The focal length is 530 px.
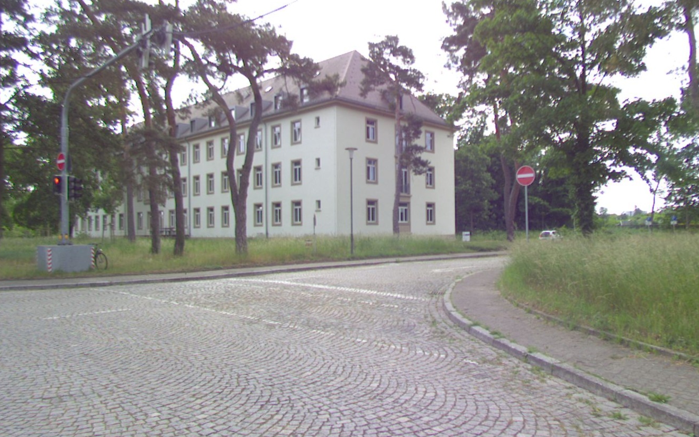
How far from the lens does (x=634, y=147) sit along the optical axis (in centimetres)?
1661

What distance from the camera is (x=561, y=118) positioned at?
1639cm

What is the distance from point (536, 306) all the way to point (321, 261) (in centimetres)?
1625

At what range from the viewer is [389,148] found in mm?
47922

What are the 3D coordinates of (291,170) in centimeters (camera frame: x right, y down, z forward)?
(-507, -419, 4766)

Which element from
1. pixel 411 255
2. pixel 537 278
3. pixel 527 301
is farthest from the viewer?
pixel 411 255

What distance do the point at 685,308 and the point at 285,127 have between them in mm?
43986

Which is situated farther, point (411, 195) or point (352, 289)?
point (411, 195)

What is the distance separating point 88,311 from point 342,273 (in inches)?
385

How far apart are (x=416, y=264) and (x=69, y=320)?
1633cm

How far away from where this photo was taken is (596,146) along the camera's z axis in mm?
17134

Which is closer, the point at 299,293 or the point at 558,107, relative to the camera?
the point at 299,293

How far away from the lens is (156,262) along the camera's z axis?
23.3 m

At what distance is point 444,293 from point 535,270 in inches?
96.3

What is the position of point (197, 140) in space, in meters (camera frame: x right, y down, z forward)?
(-16.68, -8.36, 59.92)

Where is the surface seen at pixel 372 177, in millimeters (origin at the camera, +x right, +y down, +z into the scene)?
(2125, -3536, 46783)

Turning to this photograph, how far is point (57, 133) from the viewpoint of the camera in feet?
78.1

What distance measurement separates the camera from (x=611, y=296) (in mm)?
7585

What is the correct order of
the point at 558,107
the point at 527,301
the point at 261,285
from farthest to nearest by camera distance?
the point at 558,107 > the point at 261,285 > the point at 527,301

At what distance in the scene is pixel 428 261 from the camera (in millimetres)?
26049

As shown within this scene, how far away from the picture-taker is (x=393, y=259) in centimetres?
2677

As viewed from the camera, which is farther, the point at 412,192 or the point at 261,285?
the point at 412,192

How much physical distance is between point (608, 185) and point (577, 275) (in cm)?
1265
